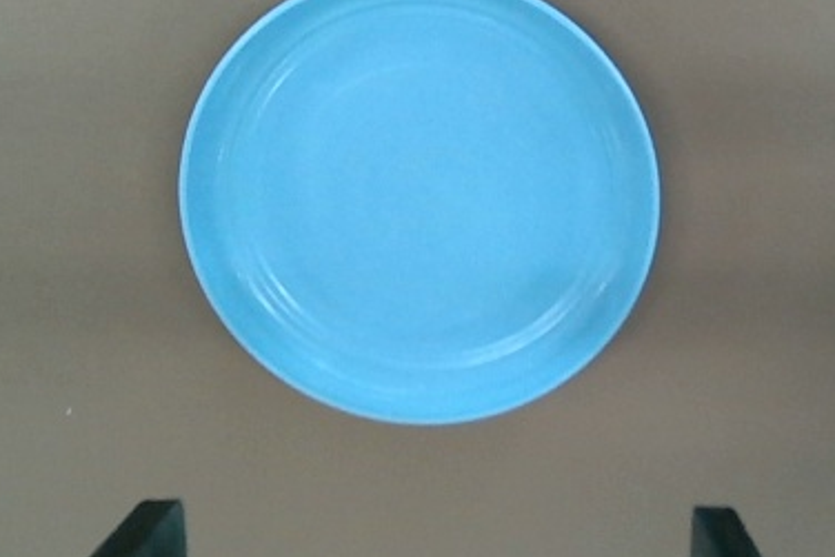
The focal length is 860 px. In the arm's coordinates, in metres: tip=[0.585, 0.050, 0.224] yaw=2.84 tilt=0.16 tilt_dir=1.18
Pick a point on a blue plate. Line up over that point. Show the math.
Blue plate: at (423, 191)
Spot straight below the gripper: (480, 210)
Gap right in the image ≈ -0.025 m
Gap up in the image ≈ 0.009 m
Image right, in the arm's axes = (cos(yaw), sin(yaw)) = (cos(2.84), sin(2.84)) = (-0.955, 0.297)
Image up, in the arm's axes = (-sin(yaw), cos(yaw)) = (-0.297, -0.955)
Move = gap right × image right + gap up × image up = -0.025 × (-0.955, 0.297) + 0.009 × (-0.297, -0.955) = (0.021, -0.016) m
Goal = tip + move = (0.585, 0.050) + (0.021, -0.016) = (0.606, 0.034) m
Distance to move = √(0.021² + (-0.016)²) = 0.026 m
Lined up before the move (within 0.02 m)? 0.026 ≥ 0.02, so no
